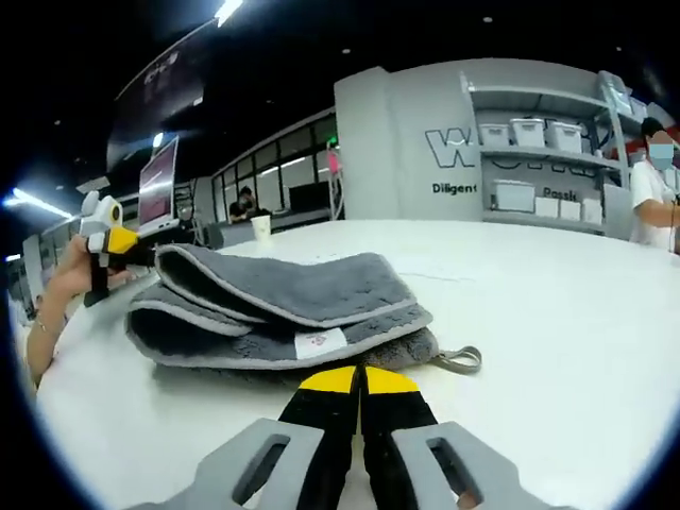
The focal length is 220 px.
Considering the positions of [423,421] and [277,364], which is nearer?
[423,421]

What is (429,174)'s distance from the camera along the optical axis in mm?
2320

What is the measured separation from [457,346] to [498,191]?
2057mm

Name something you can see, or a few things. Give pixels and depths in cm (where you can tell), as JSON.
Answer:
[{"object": "towel", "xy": [281, 308]}, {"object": "small white label", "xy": [318, 341], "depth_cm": 14.0}]

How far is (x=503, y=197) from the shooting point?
5.344 ft

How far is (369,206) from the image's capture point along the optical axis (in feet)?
8.806

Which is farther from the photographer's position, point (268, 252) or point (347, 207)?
point (347, 207)

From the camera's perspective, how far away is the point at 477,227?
0.645 m

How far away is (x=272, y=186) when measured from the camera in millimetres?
4342

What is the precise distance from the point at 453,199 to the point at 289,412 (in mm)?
2601

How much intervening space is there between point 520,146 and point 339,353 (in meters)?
1.995

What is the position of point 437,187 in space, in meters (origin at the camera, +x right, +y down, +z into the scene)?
(0.966, -0.884, 2.322)

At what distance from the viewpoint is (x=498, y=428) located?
74 mm

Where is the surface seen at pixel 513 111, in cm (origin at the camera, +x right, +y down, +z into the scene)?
(169.0, -161.6, 146.6)

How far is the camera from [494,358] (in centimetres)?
12.6

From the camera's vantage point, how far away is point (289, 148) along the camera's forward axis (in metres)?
3.842

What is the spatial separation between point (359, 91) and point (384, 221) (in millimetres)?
2405

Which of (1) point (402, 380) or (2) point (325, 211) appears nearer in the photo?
(1) point (402, 380)
